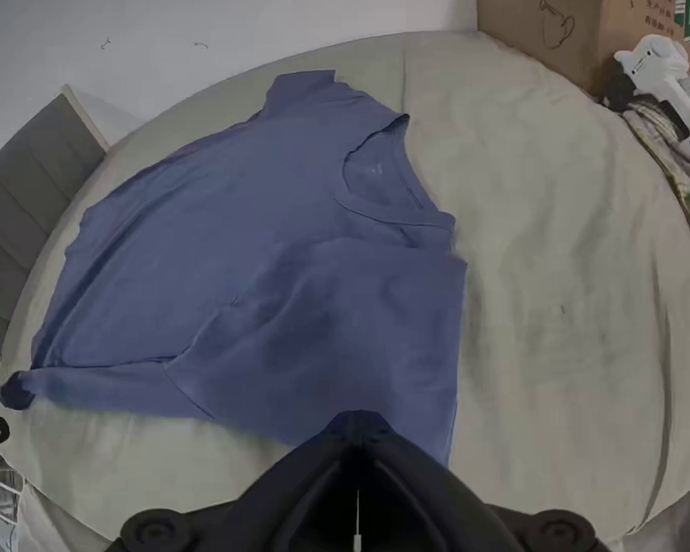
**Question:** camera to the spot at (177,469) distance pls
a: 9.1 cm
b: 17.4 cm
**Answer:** b

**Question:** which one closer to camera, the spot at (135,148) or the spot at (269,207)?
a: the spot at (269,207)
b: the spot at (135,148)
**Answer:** a

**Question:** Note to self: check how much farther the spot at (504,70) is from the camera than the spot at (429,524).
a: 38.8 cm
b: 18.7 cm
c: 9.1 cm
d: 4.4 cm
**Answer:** a

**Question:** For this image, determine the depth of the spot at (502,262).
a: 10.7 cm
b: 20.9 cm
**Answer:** b

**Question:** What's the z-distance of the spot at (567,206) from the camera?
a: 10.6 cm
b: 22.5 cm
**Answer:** b

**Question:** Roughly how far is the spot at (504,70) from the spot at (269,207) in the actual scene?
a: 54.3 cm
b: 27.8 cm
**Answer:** a

